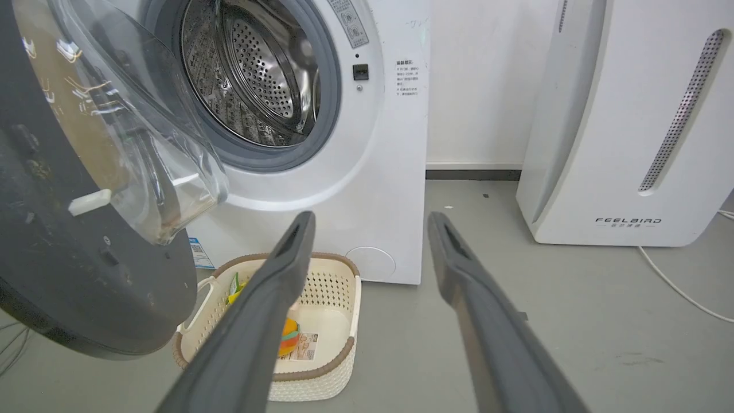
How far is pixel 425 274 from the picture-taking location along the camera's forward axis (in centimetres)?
69.8

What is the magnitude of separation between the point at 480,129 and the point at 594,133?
15.65 inches

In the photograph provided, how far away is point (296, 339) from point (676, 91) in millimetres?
817

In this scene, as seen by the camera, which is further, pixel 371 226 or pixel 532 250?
pixel 532 250

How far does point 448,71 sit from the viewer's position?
0.826 metres

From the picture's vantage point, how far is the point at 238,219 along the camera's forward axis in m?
0.607

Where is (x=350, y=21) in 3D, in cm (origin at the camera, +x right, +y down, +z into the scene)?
(-1.9, -24.3, 37.6)

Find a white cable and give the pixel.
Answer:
[676,288]

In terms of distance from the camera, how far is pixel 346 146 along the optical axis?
484 mm

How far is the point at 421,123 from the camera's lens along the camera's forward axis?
1.382 ft

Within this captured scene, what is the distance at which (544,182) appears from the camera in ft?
2.199

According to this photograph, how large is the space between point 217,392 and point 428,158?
1001mm

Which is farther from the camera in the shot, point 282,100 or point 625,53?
point 282,100

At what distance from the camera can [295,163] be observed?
52.3 centimetres

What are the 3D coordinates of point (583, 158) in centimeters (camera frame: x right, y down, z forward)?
(44.6, -9.0, 56.5)

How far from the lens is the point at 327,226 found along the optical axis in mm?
574

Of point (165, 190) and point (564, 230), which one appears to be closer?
point (165, 190)

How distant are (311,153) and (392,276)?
1.065 feet
